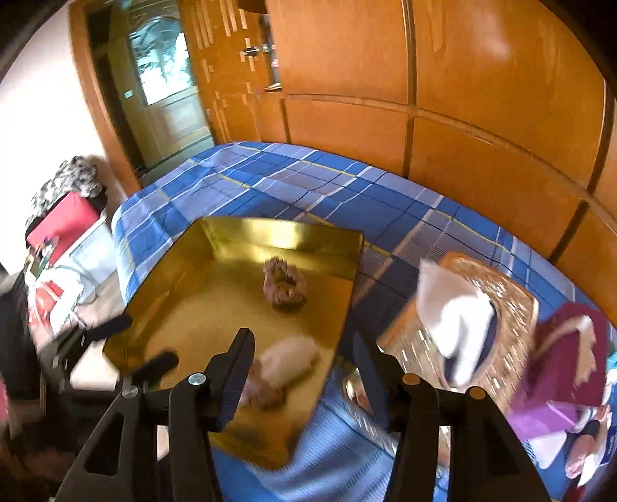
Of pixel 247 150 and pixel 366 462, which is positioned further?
pixel 247 150

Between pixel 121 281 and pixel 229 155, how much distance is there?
501mm

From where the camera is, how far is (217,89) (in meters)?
1.22

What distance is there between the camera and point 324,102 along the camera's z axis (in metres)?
0.48

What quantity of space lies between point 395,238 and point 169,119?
348.0 centimetres

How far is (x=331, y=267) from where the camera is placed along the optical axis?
12.53 inches

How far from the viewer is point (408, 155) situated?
0.42 meters

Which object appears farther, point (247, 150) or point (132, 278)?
point (247, 150)

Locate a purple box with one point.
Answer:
[567, 348]

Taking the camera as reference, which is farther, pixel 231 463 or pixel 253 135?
pixel 253 135

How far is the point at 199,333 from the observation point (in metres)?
0.28

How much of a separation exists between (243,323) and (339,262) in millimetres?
150

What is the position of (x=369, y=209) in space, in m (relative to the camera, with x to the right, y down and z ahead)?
(0.114, -0.104, 0.388)

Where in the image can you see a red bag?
(62, 224)

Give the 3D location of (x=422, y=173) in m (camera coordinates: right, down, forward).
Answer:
(0.251, -0.202, 0.426)

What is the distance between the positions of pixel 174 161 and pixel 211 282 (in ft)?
10.37

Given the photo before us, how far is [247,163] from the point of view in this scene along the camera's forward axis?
1.948ft

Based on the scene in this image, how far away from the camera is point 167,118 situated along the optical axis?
2.35 m

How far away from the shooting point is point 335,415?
19.7 centimetres
